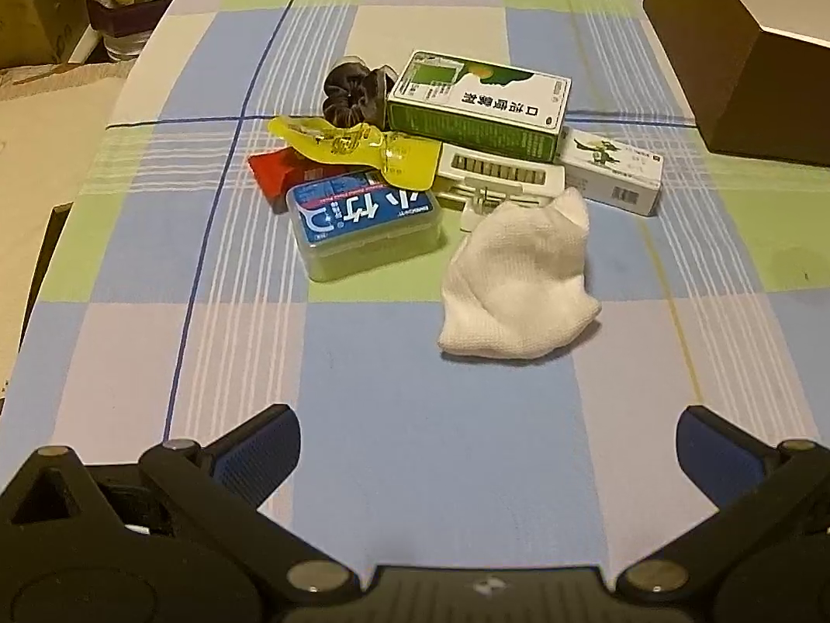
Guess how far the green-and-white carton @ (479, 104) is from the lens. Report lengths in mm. 360 mm.
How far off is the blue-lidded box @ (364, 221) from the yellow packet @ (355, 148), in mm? 58 mm.
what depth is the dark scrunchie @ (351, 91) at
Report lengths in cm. 39.7 cm.
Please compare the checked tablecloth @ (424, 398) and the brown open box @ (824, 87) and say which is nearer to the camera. The checked tablecloth.
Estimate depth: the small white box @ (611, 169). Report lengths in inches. 14.9 in.
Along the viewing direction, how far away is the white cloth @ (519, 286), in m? 0.301 m.
